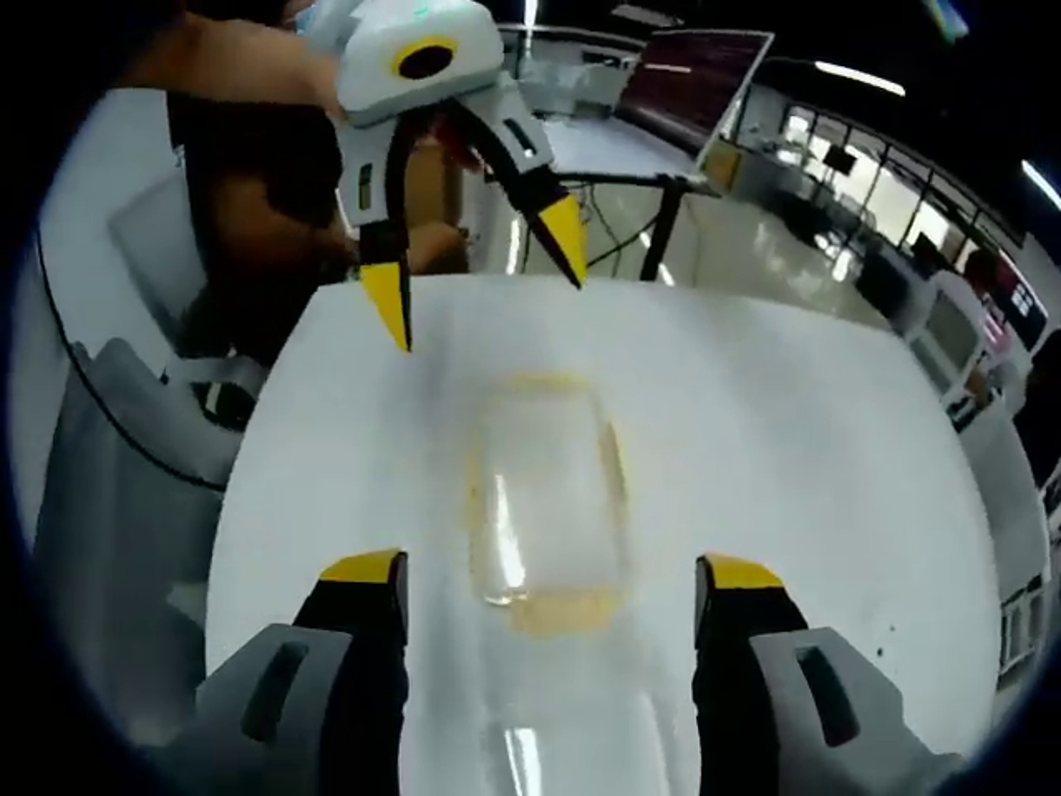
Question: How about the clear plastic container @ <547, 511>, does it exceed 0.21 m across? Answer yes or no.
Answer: no

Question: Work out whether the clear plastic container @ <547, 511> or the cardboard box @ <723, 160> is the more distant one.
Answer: the cardboard box

